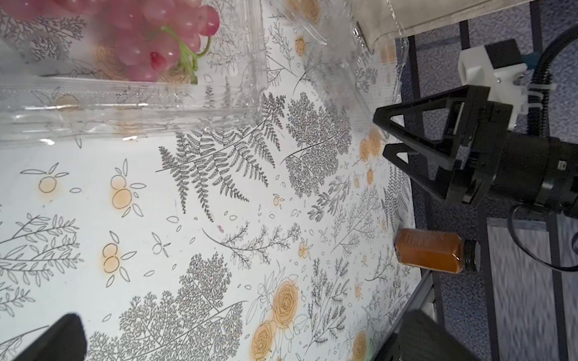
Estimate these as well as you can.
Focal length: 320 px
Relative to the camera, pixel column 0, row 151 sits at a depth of 13.9 cm.
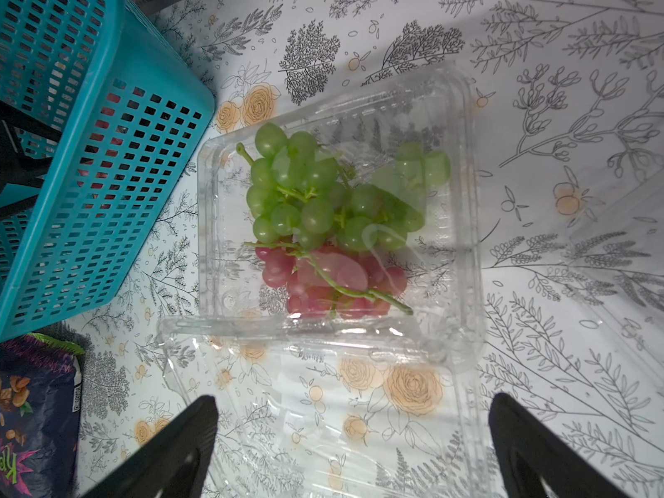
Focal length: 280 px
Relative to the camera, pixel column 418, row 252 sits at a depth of 18.8 cm.
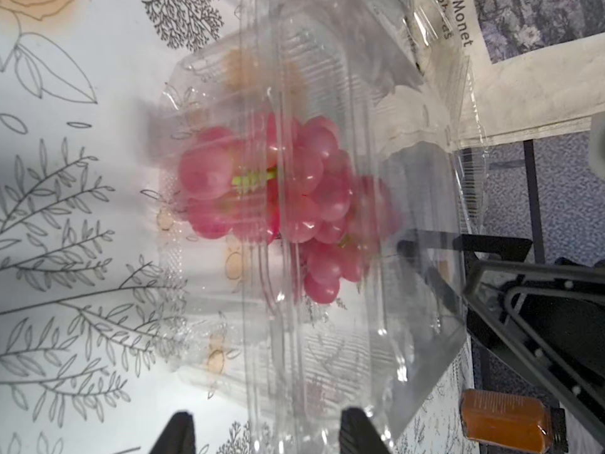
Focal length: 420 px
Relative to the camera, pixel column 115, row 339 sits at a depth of 12.9 cm.
